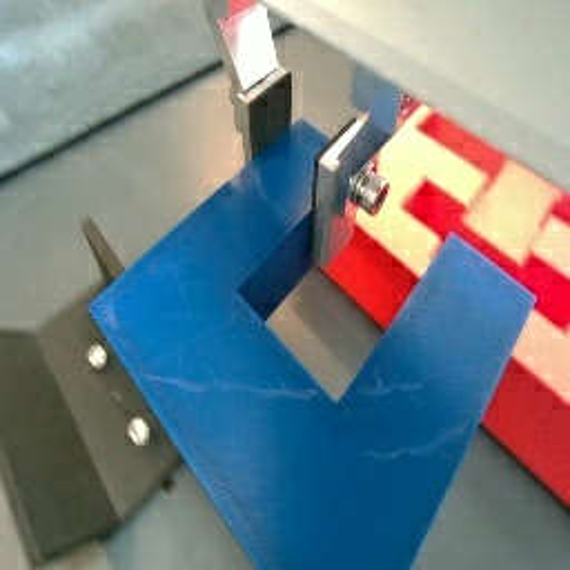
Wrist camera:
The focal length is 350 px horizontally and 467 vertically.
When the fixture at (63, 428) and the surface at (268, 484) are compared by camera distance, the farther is the fixture at (63, 428).
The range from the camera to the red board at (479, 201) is 242 millimetres.
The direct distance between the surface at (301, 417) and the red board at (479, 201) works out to 211 millimetres.
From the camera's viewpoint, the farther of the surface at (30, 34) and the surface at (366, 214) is the surface at (30, 34).
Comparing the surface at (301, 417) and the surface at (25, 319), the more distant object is the surface at (25, 319).
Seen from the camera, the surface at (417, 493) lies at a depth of 87 millimetres.
